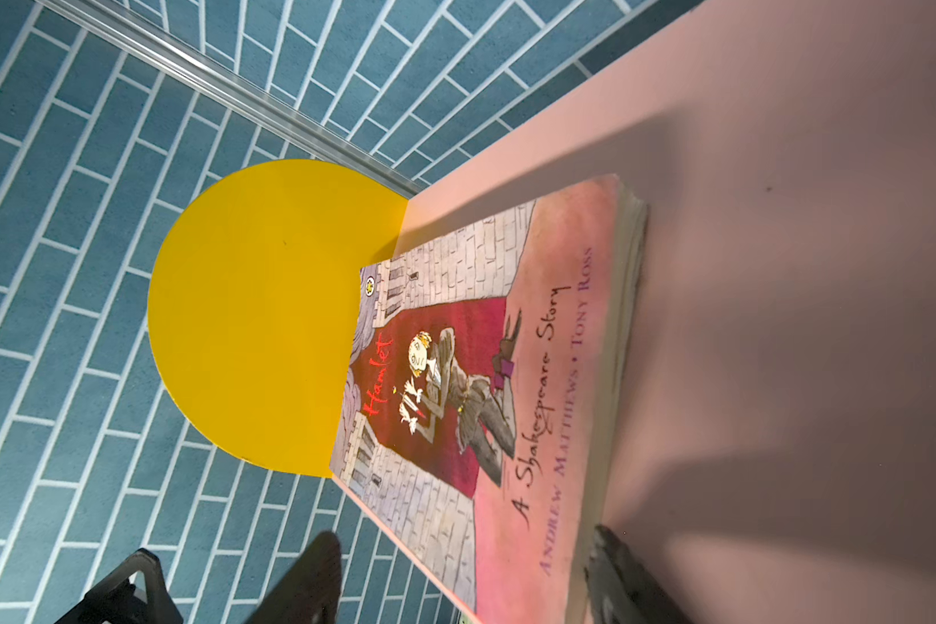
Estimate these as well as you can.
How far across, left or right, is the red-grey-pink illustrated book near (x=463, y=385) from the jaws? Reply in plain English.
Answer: Probably 0.5 cm to the right.
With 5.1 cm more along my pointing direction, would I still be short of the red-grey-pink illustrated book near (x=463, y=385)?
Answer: yes
